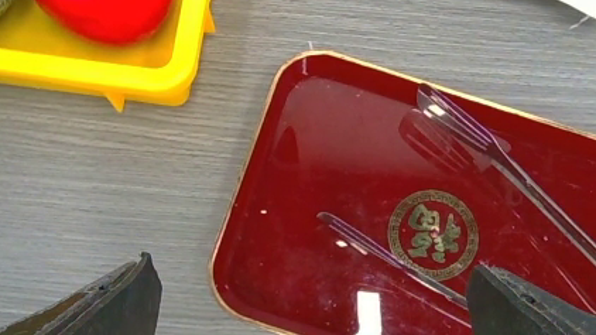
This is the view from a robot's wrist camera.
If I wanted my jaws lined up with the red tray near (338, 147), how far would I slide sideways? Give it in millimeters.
10 mm to the right
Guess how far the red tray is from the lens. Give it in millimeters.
343 mm
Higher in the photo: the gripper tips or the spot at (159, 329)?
the gripper tips
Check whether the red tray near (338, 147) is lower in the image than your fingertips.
no
